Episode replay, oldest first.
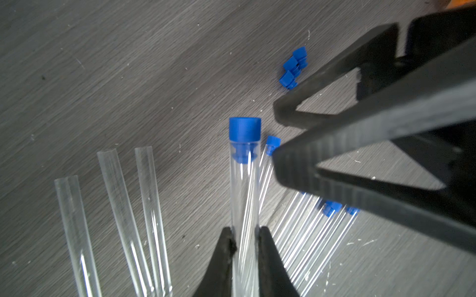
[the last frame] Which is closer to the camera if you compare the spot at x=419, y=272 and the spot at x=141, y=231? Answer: The spot at x=141, y=231.
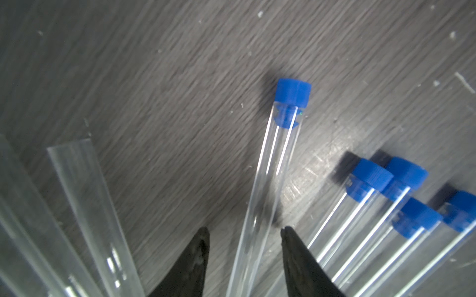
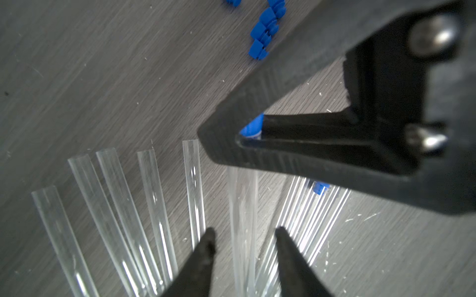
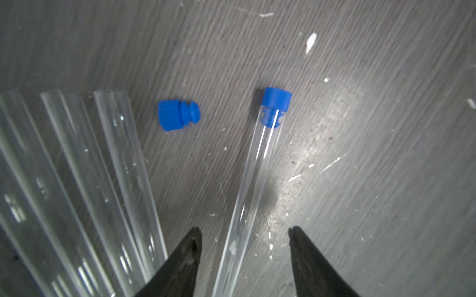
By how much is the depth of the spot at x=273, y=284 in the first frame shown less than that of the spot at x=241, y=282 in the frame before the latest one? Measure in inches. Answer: 5.1 inches.
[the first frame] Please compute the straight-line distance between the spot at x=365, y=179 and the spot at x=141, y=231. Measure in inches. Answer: Approximately 7.9 inches.
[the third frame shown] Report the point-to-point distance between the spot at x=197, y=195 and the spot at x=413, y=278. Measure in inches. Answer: Approximately 10.7 inches.
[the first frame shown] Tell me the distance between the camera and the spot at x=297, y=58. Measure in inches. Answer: Approximately 7.7 inches.
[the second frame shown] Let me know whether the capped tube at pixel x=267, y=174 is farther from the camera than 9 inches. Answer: No.
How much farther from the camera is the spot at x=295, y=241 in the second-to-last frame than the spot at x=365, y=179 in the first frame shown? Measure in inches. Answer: 4.8 inches.
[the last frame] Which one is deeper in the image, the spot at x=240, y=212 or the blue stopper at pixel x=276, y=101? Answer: The spot at x=240, y=212.
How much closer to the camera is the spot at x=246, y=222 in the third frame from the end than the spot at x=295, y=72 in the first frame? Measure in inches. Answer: 3.7 inches.
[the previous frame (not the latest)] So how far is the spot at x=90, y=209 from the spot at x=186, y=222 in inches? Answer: Approximately 3.9 inches.
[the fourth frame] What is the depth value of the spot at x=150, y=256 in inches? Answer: Approximately 4.7 inches.
